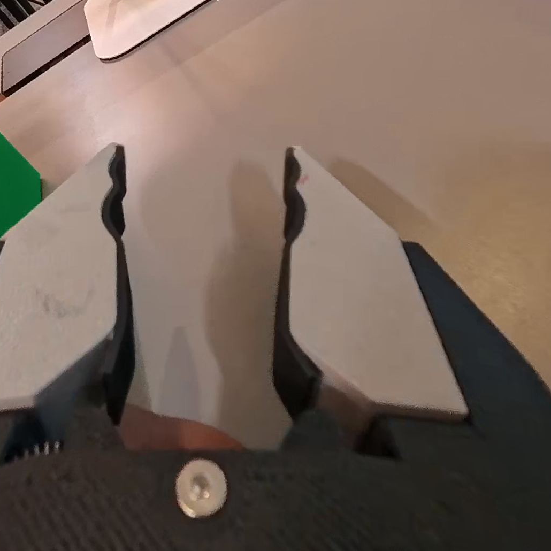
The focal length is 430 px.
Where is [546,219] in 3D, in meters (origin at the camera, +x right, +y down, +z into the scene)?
(0.093, -0.023, 0.168)

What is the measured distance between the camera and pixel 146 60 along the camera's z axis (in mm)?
307

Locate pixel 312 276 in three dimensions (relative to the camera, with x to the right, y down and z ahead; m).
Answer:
(0.006, -0.001, 0.087)

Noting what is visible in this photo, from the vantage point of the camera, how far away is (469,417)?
0.072 m

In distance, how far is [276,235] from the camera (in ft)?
0.657

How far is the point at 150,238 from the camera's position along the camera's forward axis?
22.4 cm

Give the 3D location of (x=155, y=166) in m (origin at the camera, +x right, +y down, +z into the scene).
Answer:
(-0.074, -0.067, 0.247)

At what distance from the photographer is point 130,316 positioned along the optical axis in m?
0.081

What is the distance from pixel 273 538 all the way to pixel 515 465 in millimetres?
34

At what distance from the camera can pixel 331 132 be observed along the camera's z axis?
0.707 ft

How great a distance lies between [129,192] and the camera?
0.803 feet

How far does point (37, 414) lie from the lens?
6.3 cm

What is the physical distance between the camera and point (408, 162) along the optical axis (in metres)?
0.194
